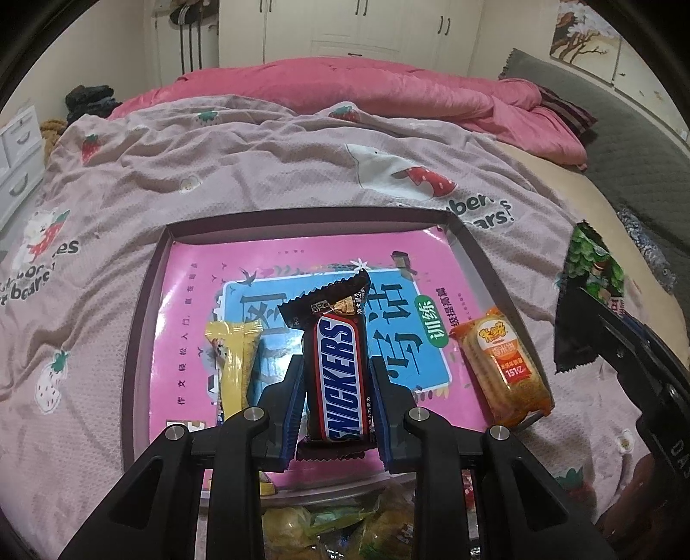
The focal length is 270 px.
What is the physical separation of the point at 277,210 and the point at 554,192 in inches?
20.29

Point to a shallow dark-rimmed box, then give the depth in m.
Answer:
[302,214], 0.244 m

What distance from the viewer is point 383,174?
324mm

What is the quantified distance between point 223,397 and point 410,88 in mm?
774

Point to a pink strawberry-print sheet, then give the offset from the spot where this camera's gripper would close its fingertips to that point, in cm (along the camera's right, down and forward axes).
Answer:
[259,164], offset (-10.6, -20.8, 18.1)

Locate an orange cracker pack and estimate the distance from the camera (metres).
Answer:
(503, 366), 0.160 metres

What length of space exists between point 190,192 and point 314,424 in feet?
1.02

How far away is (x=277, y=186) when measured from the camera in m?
0.30

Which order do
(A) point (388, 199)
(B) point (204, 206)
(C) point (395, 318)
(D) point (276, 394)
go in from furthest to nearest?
(A) point (388, 199), (B) point (204, 206), (C) point (395, 318), (D) point (276, 394)

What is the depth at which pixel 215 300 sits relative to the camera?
202 millimetres

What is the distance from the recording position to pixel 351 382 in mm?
101

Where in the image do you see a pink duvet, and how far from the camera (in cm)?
[388,91], 51.2 cm

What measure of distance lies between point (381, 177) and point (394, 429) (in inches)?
12.70

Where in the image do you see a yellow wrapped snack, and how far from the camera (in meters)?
(235, 362), 0.147 meters

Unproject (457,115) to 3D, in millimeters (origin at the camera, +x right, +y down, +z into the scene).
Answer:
(363, -556, 624)

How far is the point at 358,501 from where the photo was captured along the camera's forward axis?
10.7 cm

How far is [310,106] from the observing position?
0.47 meters

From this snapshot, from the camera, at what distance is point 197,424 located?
144mm

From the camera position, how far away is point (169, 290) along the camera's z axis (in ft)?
0.65

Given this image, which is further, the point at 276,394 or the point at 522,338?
the point at 522,338

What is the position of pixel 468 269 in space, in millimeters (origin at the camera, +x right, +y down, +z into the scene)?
(131, -26, 248)

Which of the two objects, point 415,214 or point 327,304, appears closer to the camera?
point 327,304
